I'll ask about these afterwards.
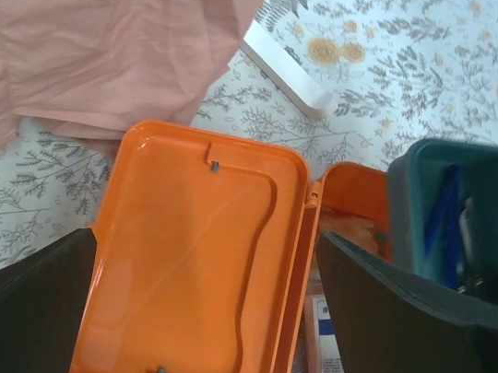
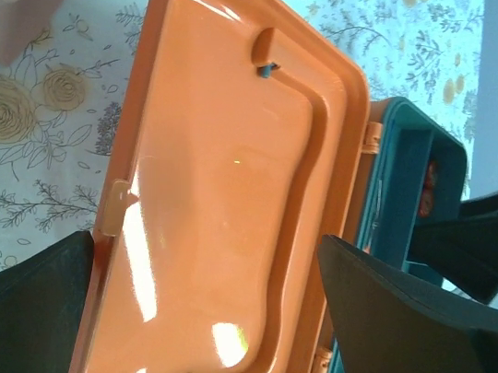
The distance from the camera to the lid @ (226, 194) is 18.8 centimeters.
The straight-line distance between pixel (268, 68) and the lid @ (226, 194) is 6.3 centimeters.
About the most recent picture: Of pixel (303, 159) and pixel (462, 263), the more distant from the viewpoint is pixel (462, 263).
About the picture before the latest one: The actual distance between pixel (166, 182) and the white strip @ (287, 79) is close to 20.4 centimeters.
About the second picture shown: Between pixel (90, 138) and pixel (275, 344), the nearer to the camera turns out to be pixel (275, 344).
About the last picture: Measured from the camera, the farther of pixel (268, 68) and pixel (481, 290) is pixel (481, 290).
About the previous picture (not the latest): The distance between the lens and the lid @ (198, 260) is 32.1 centimeters.
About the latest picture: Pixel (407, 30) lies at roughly 52.5 centimeters from the camera.
